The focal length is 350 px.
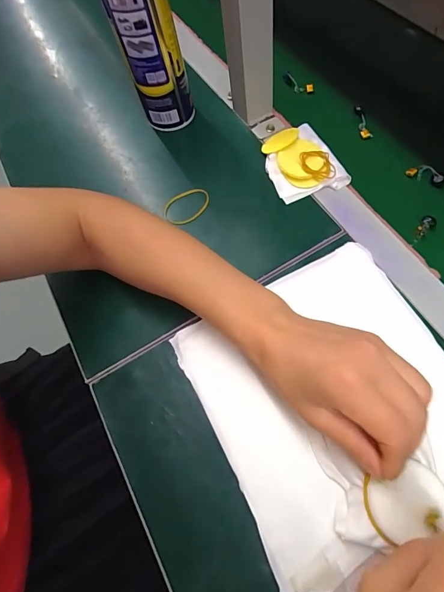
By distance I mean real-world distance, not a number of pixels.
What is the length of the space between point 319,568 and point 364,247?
11.08 inches

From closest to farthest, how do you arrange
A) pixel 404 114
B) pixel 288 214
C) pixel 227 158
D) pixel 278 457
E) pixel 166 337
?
pixel 278 457
pixel 166 337
pixel 288 214
pixel 227 158
pixel 404 114

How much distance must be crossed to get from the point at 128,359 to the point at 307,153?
30.5 centimetres

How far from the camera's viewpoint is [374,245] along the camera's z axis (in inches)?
14.45

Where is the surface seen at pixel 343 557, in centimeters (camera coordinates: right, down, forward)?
(8.9, 18.8, 25.5)

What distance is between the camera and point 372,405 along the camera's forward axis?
20.6 centimetres

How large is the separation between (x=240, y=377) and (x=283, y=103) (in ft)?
1.425

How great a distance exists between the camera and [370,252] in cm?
36.0

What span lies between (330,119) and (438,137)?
68.6cm

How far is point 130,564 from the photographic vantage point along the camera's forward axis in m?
0.381

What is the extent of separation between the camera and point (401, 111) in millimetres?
985

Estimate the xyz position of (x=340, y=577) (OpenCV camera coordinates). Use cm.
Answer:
(8.5, 19.9, 25.2)

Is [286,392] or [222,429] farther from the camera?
[222,429]

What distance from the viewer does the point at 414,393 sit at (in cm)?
22.0

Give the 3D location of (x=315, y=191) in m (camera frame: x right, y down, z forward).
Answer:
(0.112, -0.124, 0.406)

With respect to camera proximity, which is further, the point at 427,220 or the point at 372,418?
the point at 427,220

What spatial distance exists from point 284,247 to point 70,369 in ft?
0.980

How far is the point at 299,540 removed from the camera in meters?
0.261

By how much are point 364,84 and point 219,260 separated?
1.037 metres

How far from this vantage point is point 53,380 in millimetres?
441

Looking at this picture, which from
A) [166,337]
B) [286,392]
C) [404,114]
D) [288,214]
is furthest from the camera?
[404,114]

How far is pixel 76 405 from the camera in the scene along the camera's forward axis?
42.7 centimetres

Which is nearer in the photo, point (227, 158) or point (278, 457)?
point (278, 457)
